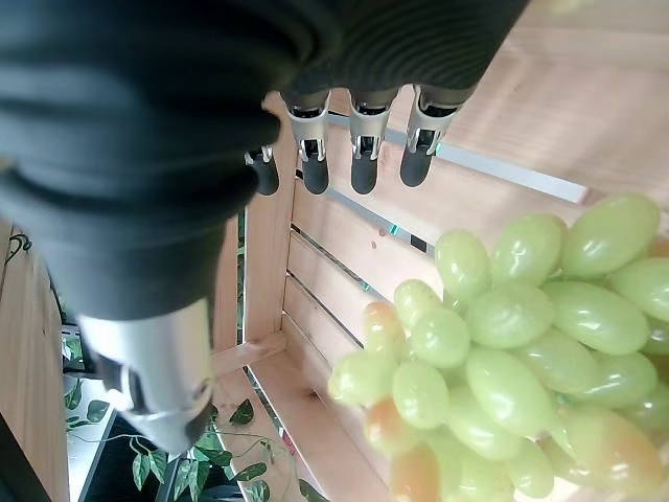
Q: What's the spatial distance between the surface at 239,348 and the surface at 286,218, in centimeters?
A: 21 centimeters
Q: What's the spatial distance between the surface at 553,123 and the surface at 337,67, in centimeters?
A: 16 centimeters
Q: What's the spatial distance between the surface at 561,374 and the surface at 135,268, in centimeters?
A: 13 centimeters
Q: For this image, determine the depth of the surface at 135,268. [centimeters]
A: 6 centimeters
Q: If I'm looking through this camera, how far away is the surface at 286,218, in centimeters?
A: 40 centimeters
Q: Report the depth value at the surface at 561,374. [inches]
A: 4 inches
